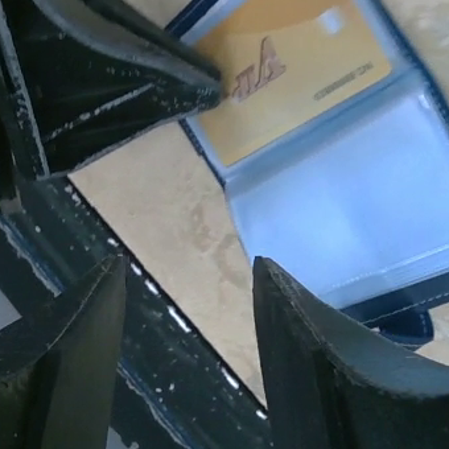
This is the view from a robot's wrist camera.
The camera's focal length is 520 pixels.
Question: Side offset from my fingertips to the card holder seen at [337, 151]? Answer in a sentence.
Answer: I need to move sideways to line up with the card holder, and the move is 5.9 cm right.

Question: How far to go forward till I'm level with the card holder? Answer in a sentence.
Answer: To be level with the card holder, the gripper must still advance 6.7 cm.

